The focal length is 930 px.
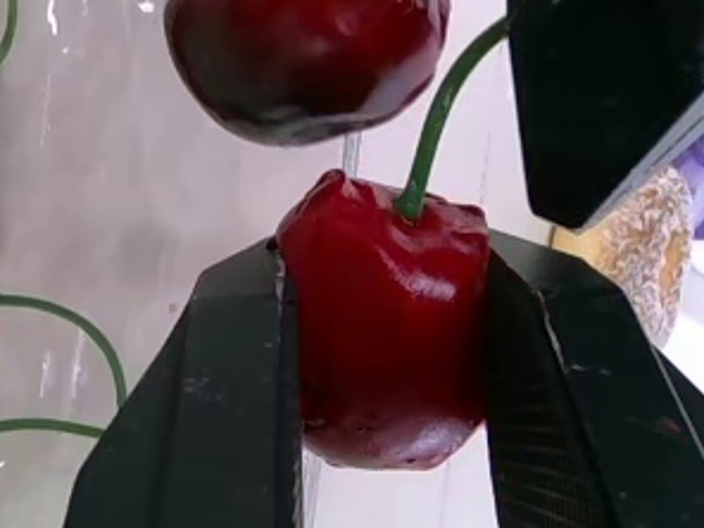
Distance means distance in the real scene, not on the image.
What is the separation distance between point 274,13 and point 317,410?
0.039m

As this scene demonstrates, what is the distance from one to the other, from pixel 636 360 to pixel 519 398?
0.013 meters

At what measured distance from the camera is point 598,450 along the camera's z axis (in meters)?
0.064

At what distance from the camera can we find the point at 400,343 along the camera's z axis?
9.0cm

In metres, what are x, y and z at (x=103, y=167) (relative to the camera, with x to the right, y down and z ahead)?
(-0.053, -0.020, 0.195)

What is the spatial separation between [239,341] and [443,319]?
23 millimetres

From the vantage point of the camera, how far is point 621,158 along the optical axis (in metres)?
0.085

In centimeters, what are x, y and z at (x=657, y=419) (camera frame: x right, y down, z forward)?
(2.1, 1.1, 6.7)

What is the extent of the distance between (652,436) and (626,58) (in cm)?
3.3

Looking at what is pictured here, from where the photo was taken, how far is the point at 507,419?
8.6 cm

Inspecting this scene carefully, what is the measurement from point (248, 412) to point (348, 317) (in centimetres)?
2.4

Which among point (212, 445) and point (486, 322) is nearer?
point (212, 445)

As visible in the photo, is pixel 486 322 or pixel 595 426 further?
pixel 486 322

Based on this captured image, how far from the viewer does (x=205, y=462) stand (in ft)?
0.210

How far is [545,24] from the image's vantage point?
0.086m

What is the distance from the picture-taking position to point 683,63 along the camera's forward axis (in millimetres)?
78

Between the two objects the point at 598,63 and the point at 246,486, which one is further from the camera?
the point at 598,63

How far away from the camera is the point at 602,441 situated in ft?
0.213

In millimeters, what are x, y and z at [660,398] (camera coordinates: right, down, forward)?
(22, 9, 68)

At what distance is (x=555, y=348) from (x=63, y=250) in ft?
0.457

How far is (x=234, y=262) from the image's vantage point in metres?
0.094
